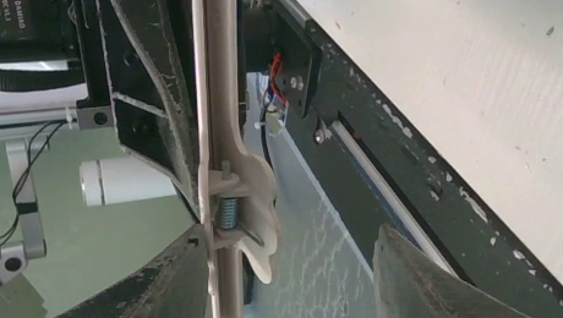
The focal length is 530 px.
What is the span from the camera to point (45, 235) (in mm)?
902

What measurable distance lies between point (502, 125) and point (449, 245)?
8.4 centimetres

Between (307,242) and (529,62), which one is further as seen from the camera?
(307,242)

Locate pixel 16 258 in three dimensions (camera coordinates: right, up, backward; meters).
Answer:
(-0.425, -0.161, -0.853)

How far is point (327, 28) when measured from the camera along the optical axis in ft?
1.431

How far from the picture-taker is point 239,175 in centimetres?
17.3

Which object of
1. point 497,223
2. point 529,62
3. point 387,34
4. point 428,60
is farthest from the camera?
point 387,34

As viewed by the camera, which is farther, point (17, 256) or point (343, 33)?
point (17, 256)

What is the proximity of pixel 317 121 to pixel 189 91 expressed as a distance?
0.279m

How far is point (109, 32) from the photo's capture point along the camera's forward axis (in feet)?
0.719

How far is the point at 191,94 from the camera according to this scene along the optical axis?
0.626ft

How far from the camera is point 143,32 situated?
0.637ft

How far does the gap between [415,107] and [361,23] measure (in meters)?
0.088

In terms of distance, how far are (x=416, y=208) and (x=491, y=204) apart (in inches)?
2.78

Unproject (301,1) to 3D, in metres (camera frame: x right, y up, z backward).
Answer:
(0.019, 0.142, -0.481)

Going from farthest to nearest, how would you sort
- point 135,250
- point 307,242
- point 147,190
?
point 135,250 → point 147,190 → point 307,242

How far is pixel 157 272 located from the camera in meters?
0.106

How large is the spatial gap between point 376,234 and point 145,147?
0.697 feet

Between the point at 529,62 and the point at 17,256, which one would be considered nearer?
the point at 529,62

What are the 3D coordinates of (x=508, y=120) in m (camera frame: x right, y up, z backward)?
(0.112, 0.019, -0.257)

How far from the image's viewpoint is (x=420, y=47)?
320 millimetres

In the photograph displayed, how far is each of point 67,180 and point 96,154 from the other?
6.5cm

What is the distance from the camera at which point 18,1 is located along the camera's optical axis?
0.275m
